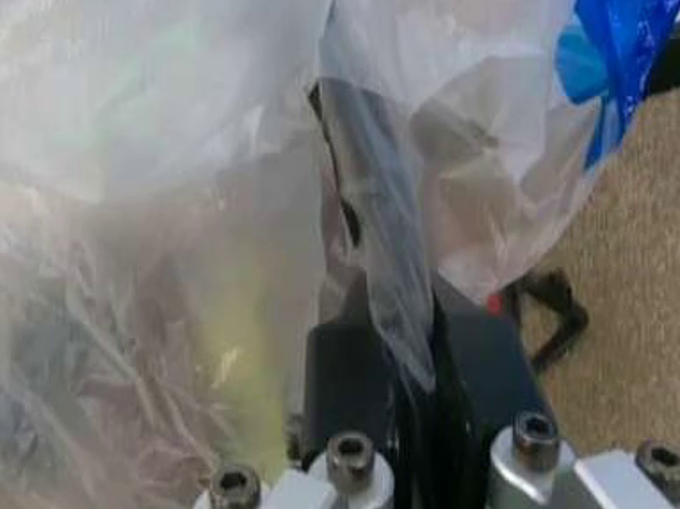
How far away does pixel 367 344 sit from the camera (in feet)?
0.347

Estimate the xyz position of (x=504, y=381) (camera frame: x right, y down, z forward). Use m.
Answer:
(0.028, 0.016, 0.097)

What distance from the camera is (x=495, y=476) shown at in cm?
8.6

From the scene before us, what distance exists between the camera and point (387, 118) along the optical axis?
0.117 metres

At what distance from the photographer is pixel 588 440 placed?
39.5 centimetres

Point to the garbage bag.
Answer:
(385, 251)

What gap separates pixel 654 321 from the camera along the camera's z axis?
40.8cm

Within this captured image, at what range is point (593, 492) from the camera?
0.073m

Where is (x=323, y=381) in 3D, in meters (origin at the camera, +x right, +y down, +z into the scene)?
(-0.003, 0.017, 0.099)

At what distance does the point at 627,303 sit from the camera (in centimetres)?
42.0

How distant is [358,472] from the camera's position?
0.270ft
